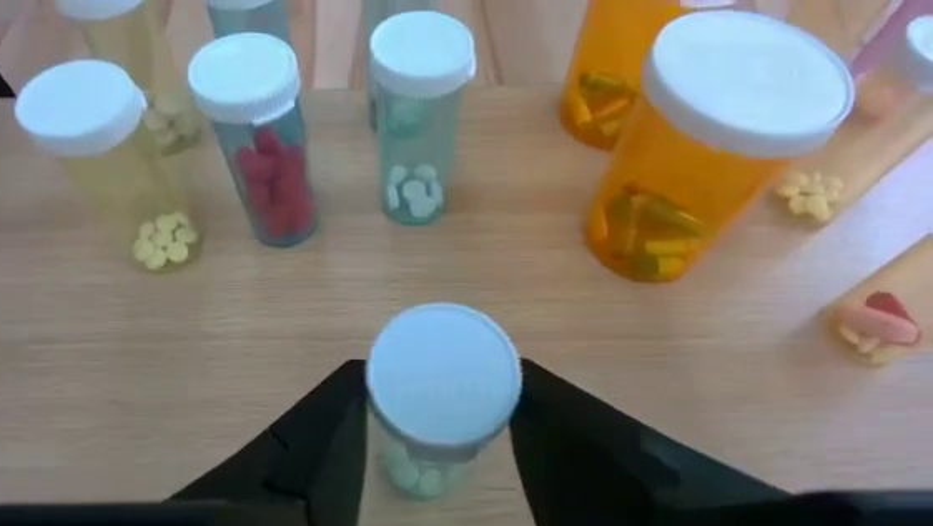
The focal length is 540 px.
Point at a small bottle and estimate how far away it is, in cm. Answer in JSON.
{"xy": [80, 102], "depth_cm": 12.4}
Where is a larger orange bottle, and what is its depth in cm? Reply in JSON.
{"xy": [606, 69], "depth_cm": 18.1}
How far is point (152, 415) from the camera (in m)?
0.151
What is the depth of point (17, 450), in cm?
14.6
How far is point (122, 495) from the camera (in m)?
0.140
